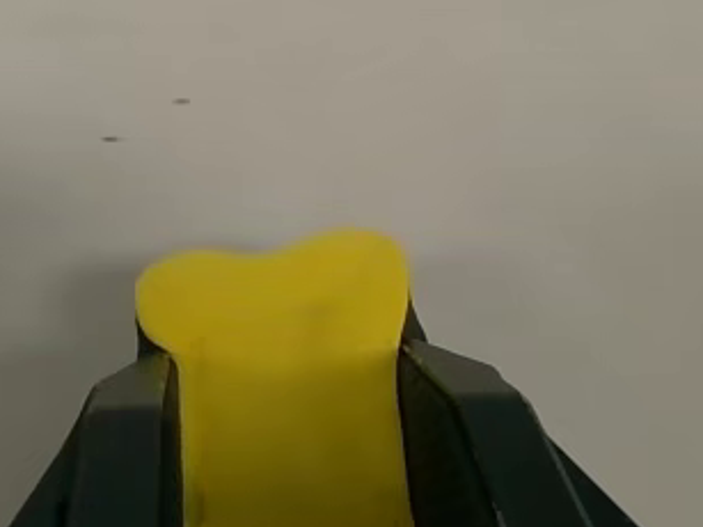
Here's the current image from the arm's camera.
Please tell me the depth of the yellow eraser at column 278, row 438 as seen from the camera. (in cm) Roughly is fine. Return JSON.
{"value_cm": 9}
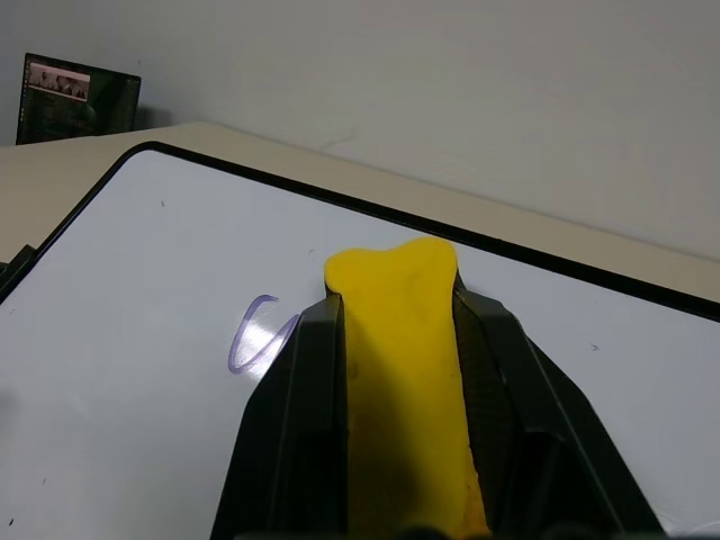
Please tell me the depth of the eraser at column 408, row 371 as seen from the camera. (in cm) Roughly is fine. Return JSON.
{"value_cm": 9}
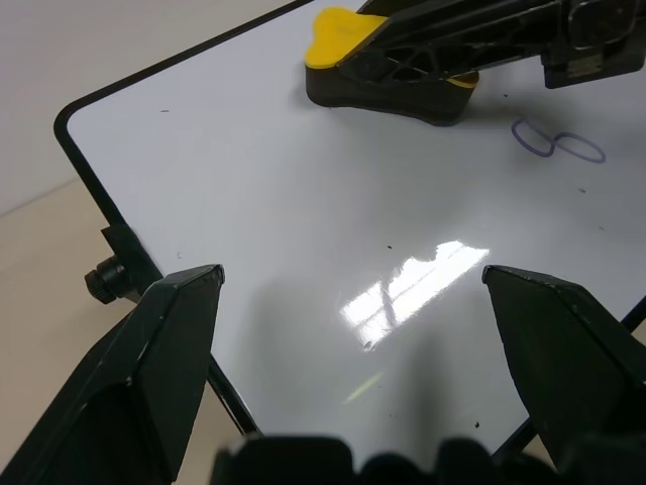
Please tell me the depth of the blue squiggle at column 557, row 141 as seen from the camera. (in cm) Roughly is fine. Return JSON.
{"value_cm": 17}
